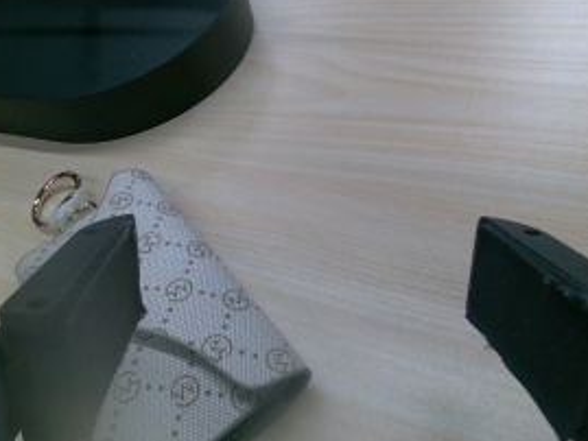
Prompt: From the camera, how far is the spot at (86, 311)? Roughly is fine. Answer in a sentence.
Response: The range from the camera to the spot at (86, 311) is 0.07 metres.

Prompt: Looking at this photo, what's the depth of the spot at (300, 324)? Roughly is fine. Answer in a sentence.
Response: The spot at (300, 324) has a depth from the camera of 0.16 metres.

Prompt: Is the spot at (245, 326) or the spot at (112, 7) the nearer one? Answer in a sentence.
Response: Checking the spot at (245, 326) against the spot at (112, 7), the one with less depth is the spot at (245, 326).

